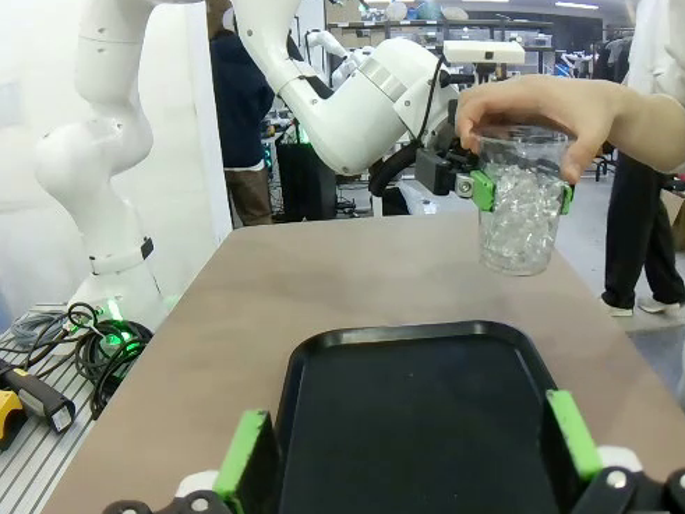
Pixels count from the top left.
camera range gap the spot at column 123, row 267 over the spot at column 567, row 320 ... 26.3 cm
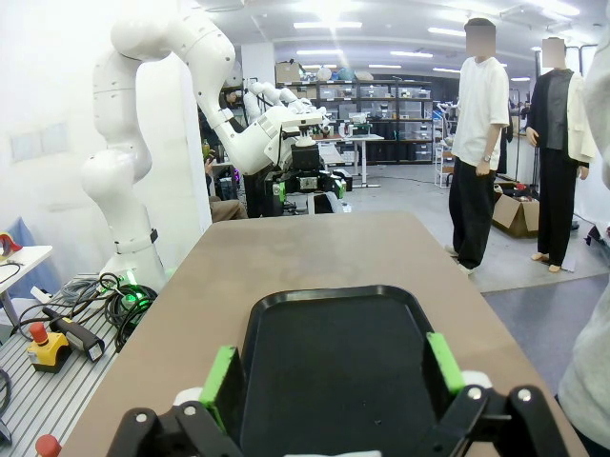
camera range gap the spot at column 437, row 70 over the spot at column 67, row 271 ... 328.9 cm
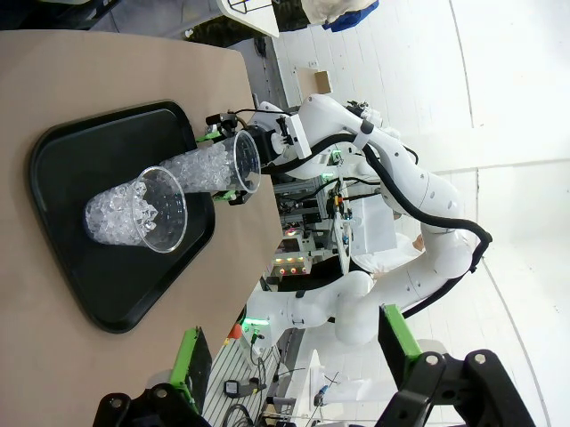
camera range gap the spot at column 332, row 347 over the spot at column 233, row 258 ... 277.4 cm
